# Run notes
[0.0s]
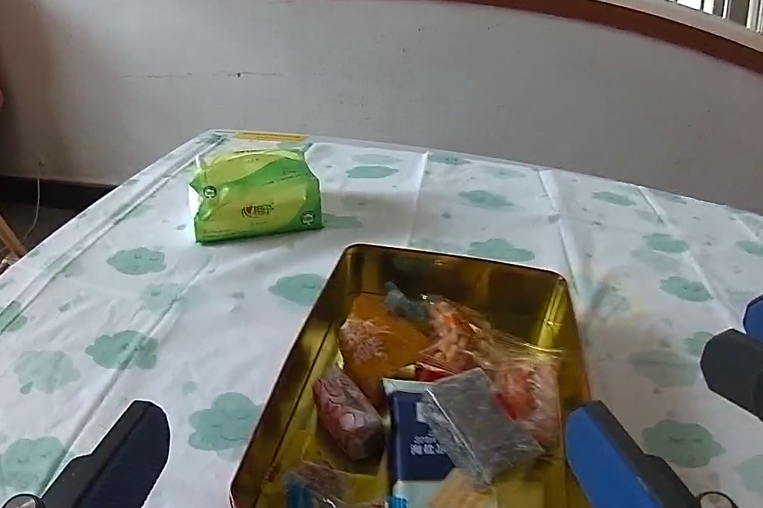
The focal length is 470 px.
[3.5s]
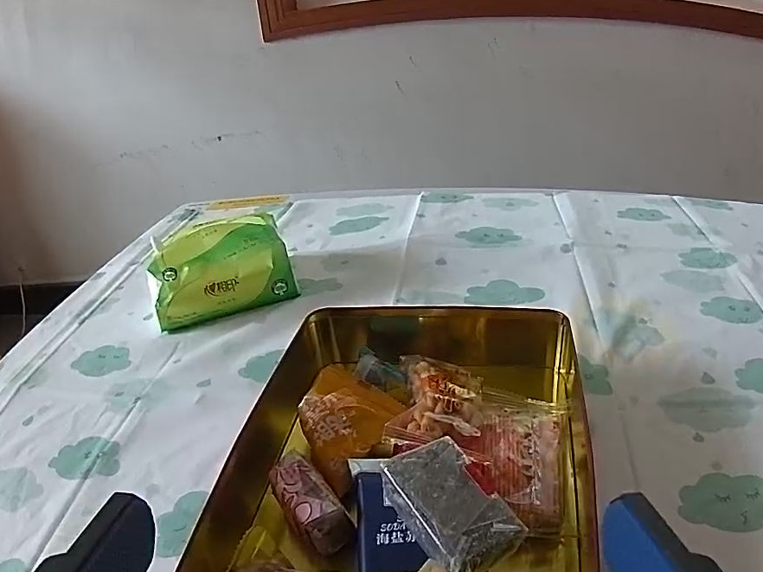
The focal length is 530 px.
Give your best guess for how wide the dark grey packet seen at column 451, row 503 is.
37 mm
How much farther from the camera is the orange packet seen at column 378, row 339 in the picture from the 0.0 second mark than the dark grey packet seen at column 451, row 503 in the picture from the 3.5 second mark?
88 mm
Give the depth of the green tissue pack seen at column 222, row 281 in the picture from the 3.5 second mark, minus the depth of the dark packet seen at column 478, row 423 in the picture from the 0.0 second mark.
231 mm
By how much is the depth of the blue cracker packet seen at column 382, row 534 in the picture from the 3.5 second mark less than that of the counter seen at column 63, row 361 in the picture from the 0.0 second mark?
78 mm
